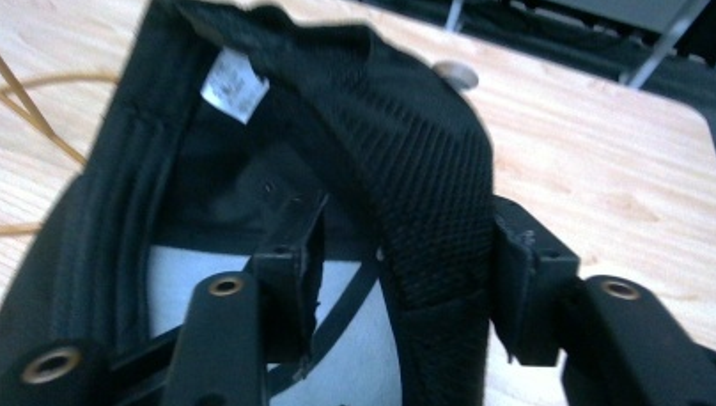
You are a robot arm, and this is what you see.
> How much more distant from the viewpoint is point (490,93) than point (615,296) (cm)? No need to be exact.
31
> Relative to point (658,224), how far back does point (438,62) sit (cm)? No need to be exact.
11
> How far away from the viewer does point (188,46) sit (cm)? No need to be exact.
18
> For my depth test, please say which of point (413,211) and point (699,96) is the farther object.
point (699,96)
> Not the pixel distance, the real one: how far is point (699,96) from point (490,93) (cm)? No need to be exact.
188
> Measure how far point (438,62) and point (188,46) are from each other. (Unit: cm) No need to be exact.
28
